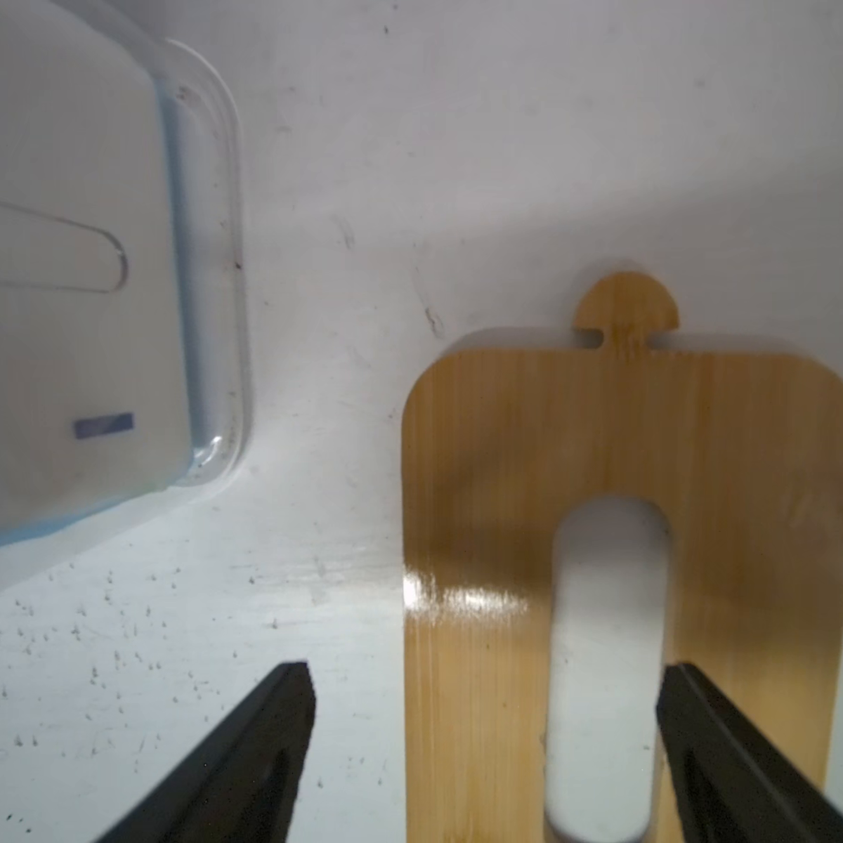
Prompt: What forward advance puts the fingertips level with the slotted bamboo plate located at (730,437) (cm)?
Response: approx. 3.5 centimeters

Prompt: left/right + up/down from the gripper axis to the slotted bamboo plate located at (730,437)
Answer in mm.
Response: right 57 millimeters / up 34 millimeters

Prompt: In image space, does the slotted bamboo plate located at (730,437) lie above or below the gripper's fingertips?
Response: above

